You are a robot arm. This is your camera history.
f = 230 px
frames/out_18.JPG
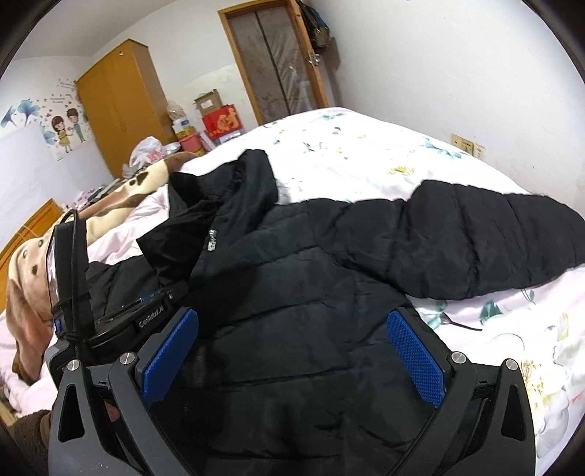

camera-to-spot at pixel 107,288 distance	21.8 cm
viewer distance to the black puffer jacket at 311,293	24.4 cm
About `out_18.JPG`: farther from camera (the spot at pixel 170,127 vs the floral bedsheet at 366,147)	the spot at pixel 170,127
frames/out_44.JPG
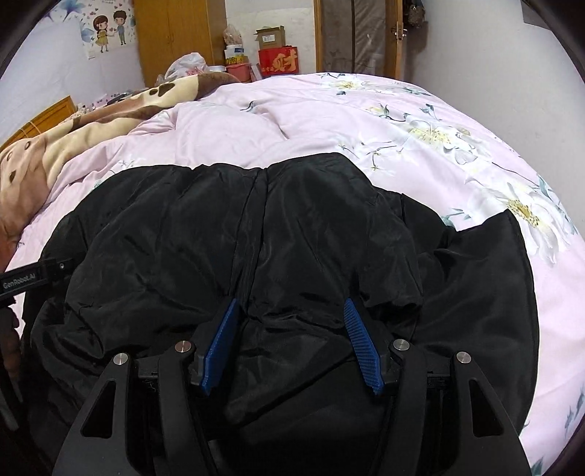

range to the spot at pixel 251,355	10.4 cm
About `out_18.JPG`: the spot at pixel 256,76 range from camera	225.7 cm
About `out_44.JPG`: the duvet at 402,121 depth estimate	34.7 cm
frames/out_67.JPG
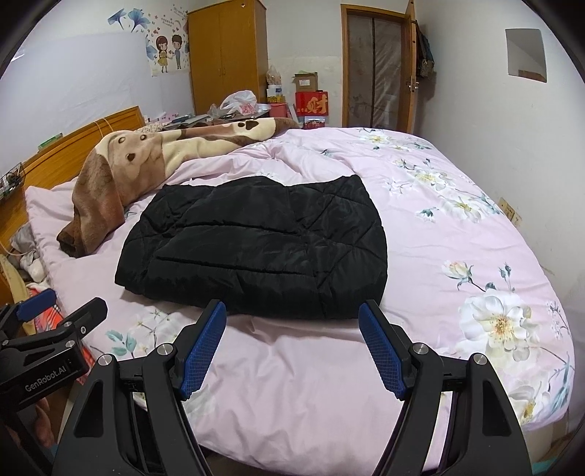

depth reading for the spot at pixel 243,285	30.8 cm
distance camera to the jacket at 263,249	33.5 cm
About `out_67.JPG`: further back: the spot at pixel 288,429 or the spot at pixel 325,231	the spot at pixel 325,231
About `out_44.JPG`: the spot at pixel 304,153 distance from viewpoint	27.9 cm
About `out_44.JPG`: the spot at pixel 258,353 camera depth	10.5 cm
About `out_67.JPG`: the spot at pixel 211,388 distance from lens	25.0 cm
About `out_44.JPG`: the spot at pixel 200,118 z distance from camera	40.0 cm
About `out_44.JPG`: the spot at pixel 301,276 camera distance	12.8 cm
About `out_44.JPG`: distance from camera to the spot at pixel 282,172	17.6 cm
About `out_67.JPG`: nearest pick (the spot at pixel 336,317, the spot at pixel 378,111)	the spot at pixel 336,317
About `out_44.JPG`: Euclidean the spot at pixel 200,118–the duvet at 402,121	41.3 cm
